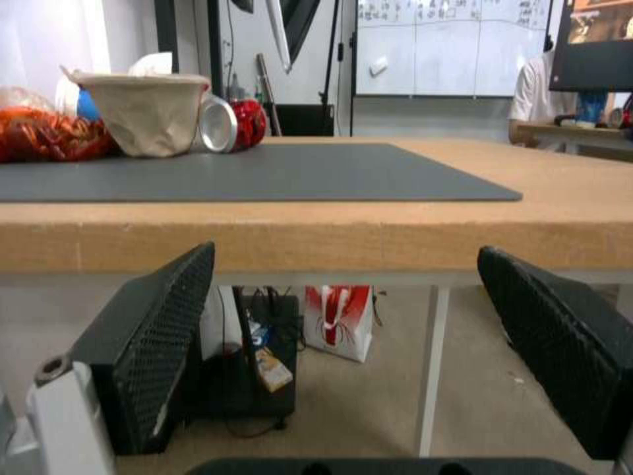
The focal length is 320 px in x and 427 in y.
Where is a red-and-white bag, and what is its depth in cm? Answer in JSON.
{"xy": [339, 311], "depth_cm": 134.1}
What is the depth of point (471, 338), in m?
1.548
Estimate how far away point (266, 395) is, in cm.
108.9
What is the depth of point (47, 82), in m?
0.717
